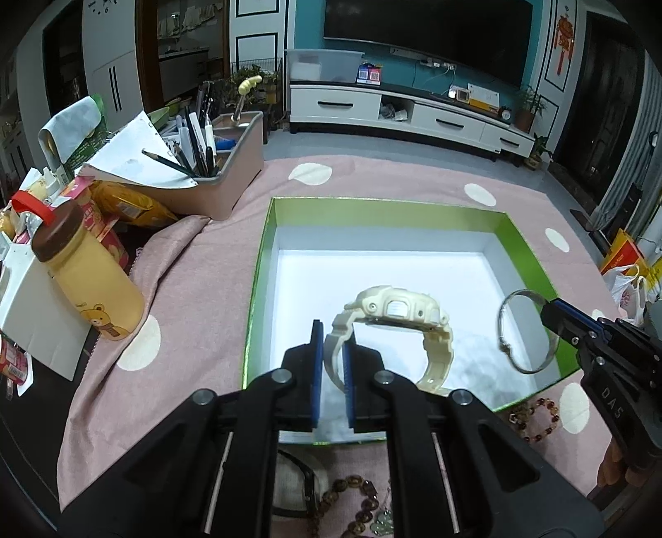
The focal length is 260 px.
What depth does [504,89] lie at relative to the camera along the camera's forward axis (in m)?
1.408

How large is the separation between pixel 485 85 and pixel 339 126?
4.385 ft

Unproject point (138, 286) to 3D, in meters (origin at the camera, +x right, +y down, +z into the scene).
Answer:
(-0.218, 0.027, 0.227)

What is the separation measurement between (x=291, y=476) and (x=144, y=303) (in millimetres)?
222

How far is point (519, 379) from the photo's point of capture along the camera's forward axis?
0.618 ft

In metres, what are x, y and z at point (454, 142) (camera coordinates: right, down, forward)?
(0.949, -0.924, 1.636)

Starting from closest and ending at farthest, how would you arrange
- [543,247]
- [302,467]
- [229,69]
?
1. [302,467]
2. [543,247]
3. [229,69]

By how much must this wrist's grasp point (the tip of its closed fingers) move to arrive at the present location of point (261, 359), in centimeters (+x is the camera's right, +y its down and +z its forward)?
(-4.9, 3.3, 3.5)

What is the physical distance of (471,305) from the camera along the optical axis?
250 mm

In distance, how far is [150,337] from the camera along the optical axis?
0.653ft

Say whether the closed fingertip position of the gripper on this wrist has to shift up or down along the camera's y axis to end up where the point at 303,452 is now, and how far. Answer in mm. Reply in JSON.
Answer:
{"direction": "down", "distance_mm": 109}

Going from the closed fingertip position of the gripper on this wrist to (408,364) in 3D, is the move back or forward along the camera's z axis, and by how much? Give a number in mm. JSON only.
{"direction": "forward", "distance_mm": 74}

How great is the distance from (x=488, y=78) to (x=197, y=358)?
96.29 inches

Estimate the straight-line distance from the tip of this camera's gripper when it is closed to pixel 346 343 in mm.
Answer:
29

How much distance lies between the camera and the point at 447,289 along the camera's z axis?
0.263 metres

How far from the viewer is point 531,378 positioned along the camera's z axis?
187 mm

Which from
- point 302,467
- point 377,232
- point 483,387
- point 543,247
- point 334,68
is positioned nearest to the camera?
point 302,467

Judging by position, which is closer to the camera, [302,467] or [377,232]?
[302,467]

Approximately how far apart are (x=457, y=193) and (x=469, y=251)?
0.160 m

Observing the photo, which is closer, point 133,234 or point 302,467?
point 302,467

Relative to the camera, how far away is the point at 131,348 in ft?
0.613

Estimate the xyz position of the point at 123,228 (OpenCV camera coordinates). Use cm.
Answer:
(-29.6, -4.9, 27.1)

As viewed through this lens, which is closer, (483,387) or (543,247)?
(483,387)

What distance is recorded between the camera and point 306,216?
0.249m

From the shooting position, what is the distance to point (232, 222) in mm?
316

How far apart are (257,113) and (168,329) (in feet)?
1.114

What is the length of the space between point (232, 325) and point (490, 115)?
217.3 centimetres
